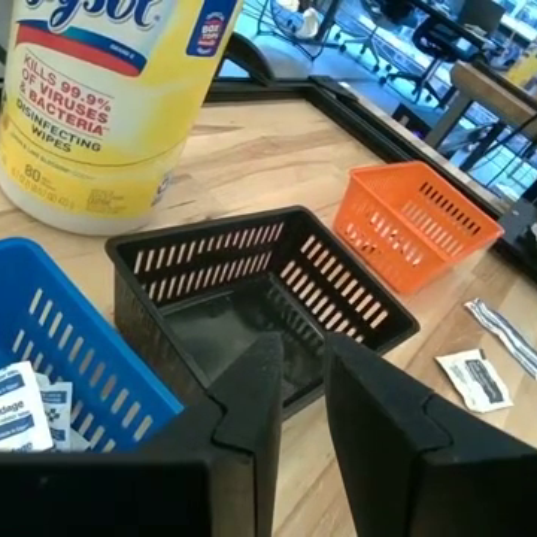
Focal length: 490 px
Report the distance the black tray at (225, 281) lies ahead of the fingertips along the gripper's heading. In centimetres, please. Number only. -> 20.1
how much left or right till im lined up with the black tray at (225, 281)
In centimetres, please. Number only. Use signs: + is right. -> -3.4
